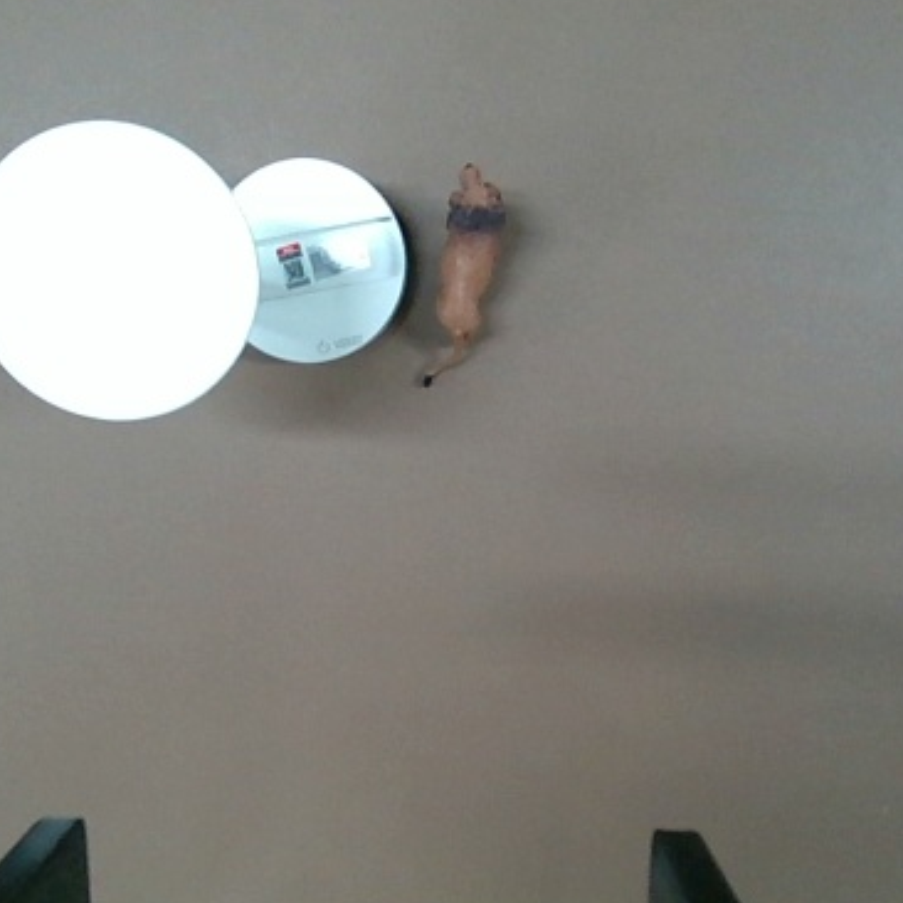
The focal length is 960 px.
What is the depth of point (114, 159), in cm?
37.4
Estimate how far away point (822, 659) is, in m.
0.647
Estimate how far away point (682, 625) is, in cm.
64.4
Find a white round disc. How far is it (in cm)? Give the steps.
Location: (107, 243)
Edge pixels: (111, 122), (111, 418)
Size in pixels = 418 − 122 = 296 px
Actual size ≈ 11.6 cm
Distance from the camera = focal length × actual size / size in pixels = 960 × 11.6 / 296 = 37.6 cm
